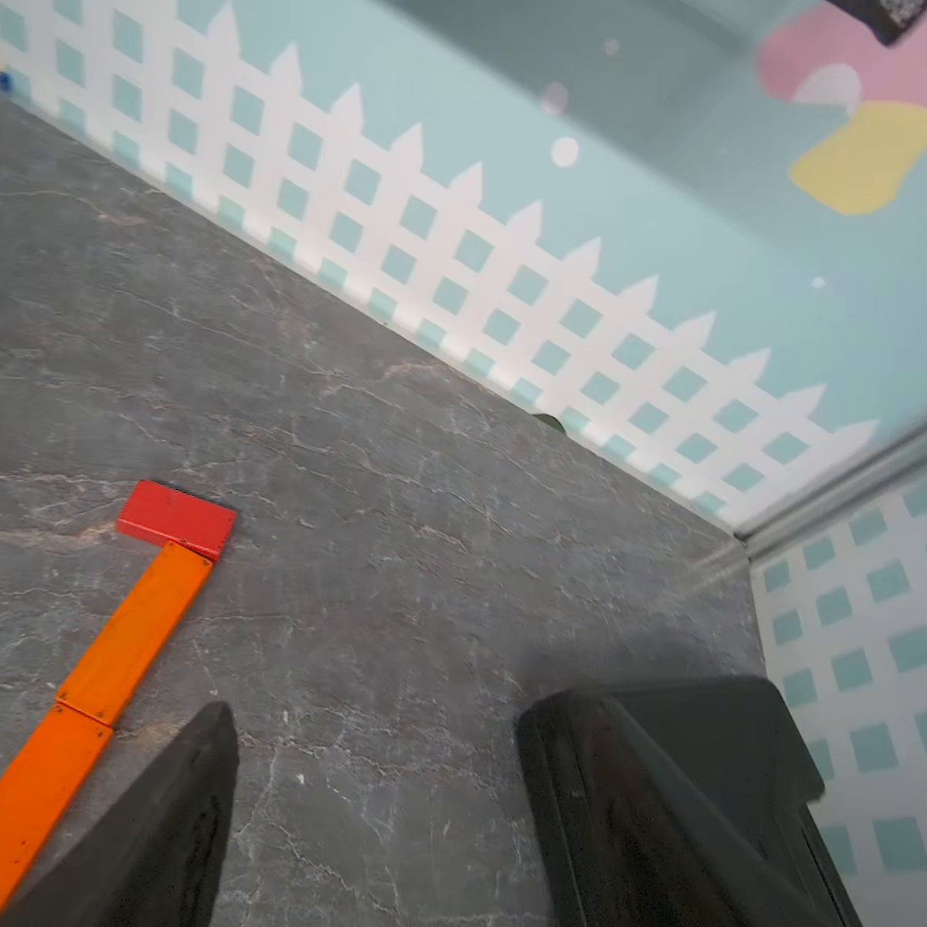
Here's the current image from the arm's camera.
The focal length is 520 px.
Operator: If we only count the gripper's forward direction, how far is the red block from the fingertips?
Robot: 205 millimeters
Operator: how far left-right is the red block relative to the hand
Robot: left 148 millimeters
